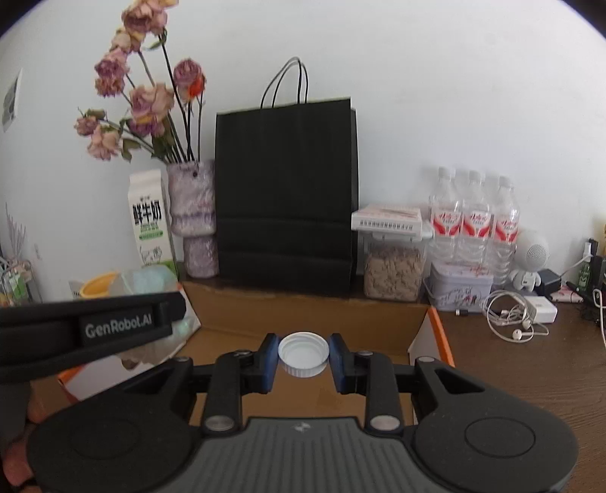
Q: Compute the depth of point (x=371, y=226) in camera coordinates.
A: 0.369 meters
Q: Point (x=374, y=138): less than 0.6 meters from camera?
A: yep
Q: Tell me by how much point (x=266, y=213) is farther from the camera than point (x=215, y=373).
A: 0.396 meters
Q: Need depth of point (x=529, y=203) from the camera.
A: 0.422 meters
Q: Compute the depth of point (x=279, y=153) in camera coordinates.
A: 0.434 meters
